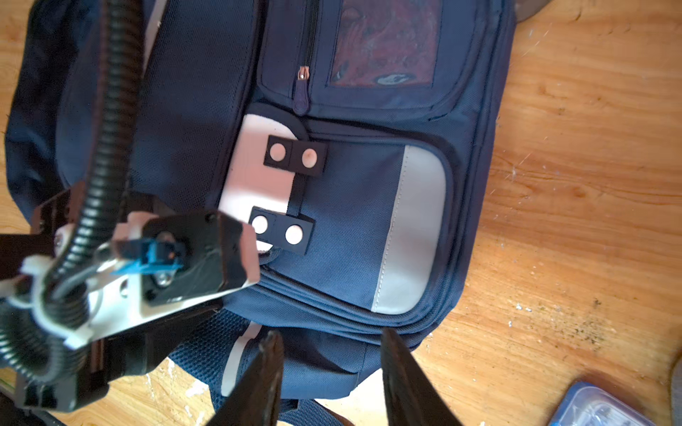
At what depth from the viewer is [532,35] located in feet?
0.67

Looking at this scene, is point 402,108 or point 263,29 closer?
point 402,108

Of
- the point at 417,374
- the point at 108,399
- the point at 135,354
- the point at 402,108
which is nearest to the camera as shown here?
the point at 417,374

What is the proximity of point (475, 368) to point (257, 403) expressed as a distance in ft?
0.67

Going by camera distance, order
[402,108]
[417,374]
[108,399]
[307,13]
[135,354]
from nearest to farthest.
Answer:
[417,374], [135,354], [402,108], [307,13], [108,399]

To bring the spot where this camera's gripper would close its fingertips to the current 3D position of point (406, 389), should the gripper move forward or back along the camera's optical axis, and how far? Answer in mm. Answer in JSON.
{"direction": "back", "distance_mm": 28}

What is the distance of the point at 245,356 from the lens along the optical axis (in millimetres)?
177

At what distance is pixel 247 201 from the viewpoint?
7.67 inches

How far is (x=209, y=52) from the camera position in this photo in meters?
0.21

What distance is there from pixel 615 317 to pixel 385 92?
23.2 cm

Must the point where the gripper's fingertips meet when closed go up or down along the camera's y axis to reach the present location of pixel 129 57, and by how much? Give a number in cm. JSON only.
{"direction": "up", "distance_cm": 8.9}

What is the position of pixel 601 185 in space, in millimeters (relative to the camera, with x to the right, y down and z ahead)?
(208, -14, 185)

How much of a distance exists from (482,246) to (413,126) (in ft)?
0.36

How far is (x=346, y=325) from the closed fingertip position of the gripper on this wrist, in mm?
81

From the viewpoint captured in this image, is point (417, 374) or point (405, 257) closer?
point (417, 374)

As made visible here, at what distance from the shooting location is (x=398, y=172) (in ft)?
0.55

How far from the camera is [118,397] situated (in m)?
0.27

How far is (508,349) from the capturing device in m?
0.19

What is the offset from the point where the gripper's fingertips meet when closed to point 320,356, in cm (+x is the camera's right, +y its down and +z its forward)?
(-0.8, 5.1, 7.6)

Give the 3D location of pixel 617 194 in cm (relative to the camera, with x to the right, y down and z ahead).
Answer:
(21.8, -0.8, 18.3)

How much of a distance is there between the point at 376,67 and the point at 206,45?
155 mm

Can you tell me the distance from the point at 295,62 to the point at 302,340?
0.666 ft

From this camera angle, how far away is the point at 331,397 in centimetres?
17.5

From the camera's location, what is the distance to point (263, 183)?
0.634 ft

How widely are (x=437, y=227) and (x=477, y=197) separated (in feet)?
0.12

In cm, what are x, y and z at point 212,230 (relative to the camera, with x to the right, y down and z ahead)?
(-5.0, 1.0, 9.9)

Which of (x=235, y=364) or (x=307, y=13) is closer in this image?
(x=235, y=364)
